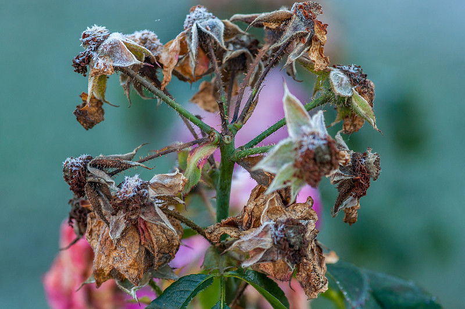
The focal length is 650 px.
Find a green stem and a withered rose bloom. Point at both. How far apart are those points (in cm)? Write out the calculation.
Green stem: pixel (168, 100), depth ≈ 24.0 cm
Withered rose bloom: pixel (277, 238), depth ≈ 22.1 cm
Difference in the image plane ≈ 6.2 cm
Depth difference = 24.0 - 22.1 = 1.9 cm
Total distance = √(difference in the image plane² + depth difference²) = √(6.2² + 1.9²) = 6.5 cm
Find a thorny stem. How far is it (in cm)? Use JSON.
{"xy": [166, 152], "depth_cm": 23.2}
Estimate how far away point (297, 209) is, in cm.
23.2
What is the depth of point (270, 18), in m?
0.252
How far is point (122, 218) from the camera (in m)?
0.229
